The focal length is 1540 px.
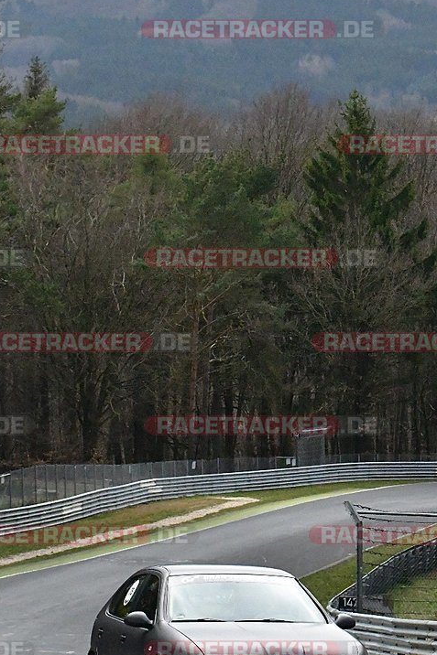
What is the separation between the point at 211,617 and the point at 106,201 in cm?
5387

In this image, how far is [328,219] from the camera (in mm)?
74507

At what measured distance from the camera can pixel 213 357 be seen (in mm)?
71733

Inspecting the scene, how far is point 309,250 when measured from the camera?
239 feet

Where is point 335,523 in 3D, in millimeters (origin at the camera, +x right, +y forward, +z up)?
(3604, 47529, -6034)

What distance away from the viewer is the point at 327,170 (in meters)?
74.6

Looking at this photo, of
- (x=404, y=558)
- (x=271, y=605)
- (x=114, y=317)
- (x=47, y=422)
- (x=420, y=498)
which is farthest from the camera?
(x=47, y=422)

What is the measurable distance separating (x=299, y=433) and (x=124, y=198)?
14.5m

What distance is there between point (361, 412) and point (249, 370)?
5.74 meters

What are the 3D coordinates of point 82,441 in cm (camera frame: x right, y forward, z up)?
(-590, 6756, -496)

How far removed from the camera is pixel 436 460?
72.5 metres

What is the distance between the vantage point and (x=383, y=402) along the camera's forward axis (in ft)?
248

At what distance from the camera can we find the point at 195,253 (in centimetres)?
6755

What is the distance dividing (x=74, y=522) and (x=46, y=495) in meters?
1.27

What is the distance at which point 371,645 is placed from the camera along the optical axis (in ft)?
79.3

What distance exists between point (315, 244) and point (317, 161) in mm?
4207

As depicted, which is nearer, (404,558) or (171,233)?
(404,558)

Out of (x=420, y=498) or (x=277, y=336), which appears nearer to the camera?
(x=420, y=498)

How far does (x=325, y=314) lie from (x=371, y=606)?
4657 cm

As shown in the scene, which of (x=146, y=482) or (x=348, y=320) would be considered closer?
(x=146, y=482)

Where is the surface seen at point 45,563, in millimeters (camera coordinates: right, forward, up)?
(-4693, 42234, -6395)

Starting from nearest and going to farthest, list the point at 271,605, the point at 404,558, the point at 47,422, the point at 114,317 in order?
1. the point at 271,605
2. the point at 404,558
3. the point at 114,317
4. the point at 47,422

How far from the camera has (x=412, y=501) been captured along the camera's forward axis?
174 ft
